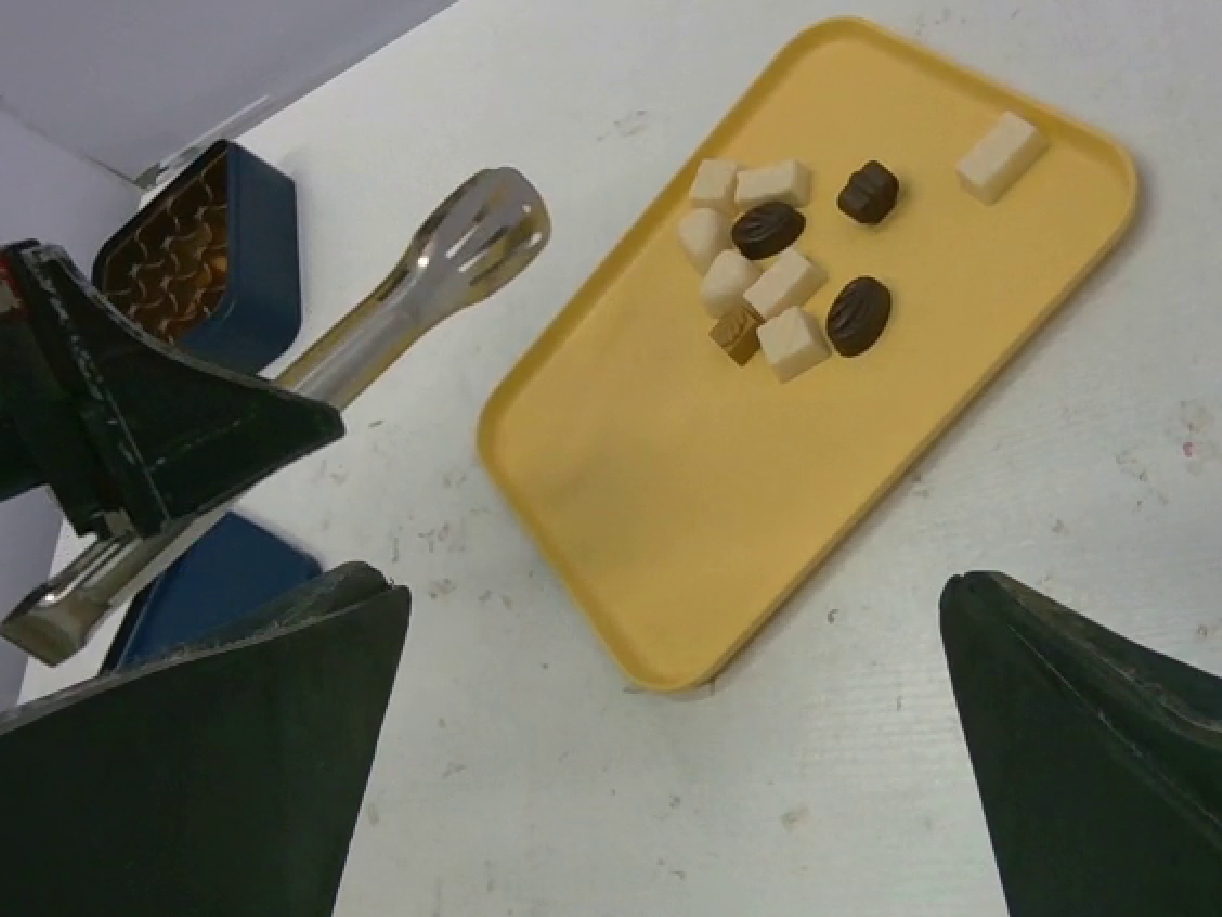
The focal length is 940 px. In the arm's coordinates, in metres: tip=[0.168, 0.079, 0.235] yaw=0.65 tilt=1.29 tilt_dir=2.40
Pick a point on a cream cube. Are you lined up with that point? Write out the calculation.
Cream cube: pixel (1015, 144)
Where the gripper would land if lowered straight down: (1023, 720)
Offset right in the picture ≈ 0.029 m
Offset up in the picture ≈ 0.234 m
Picture right, in the arm's axes = (cos(yaw), sin(yaw)) = (cos(0.65), sin(0.65)) = (0.796, 0.605)
Picture up, in the arm's axes = (-sin(yaw), cos(yaw)) = (-0.605, 0.796)
Move = offset right × picture right + offset up × picture up = 0.029 × (0.796, 0.605) + 0.234 × (-0.605, 0.796) = (-0.118, 0.204) m
Target = tip + move = (0.168, 0.079) + (-0.118, 0.204) = (0.050, 0.283) m
Distance to move = √((-0.118)² + 0.204²) = 0.236 m
Lined up (within 0.02 m)? 0.236 ≥ 0.02, so no
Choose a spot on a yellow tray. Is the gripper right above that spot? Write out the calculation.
Yellow tray: pixel (690, 473)
Where the gripper would land if lowered straight down: (1023, 720)
Offset right in the picture ≈ -0.141 m
Offset up in the picture ≈ 0.124 m
Picture right, in the arm's axes = (cos(yaw), sin(yaw)) = (cos(0.65), sin(0.65)) = (0.796, 0.605)
Picture up, in the arm's axes = (-sin(yaw), cos(yaw)) = (-0.605, 0.796)
Move = offset right × picture right + offset up × picture up = -0.141 × (0.796, 0.605) + 0.124 × (-0.605, 0.796) = (-0.187, 0.013) m
Target = tip + move = (0.168, 0.079) + (-0.187, 0.013) = (-0.019, 0.092) m
Distance to move = √((-0.187)² + 0.013²) = 0.187 m
Lined up (within 0.02 m)? 0.187 ≥ 0.02, so no
